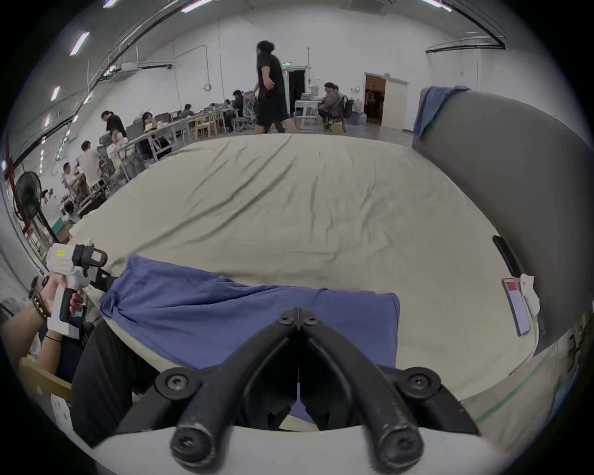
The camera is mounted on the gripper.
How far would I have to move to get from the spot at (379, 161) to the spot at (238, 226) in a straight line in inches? 27.9
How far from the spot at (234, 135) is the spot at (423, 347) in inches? 193.6
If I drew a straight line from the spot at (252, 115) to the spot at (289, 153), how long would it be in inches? 173.6
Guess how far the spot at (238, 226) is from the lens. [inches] 15.7
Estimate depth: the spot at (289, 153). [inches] 30.7
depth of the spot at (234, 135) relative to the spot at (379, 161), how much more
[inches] 122.3
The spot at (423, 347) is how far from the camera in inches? 7.3
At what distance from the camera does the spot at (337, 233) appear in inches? 14.7
